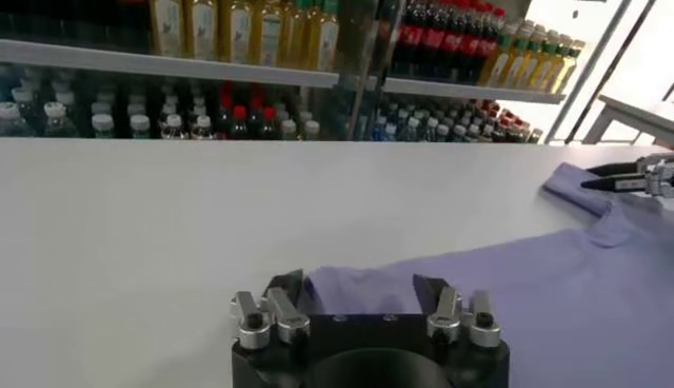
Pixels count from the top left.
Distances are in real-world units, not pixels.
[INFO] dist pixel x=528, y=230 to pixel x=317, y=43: 70.2 cm
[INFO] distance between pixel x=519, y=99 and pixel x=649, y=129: 38.9 cm
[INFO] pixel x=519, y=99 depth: 124.5 cm
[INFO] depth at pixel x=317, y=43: 85.6 cm
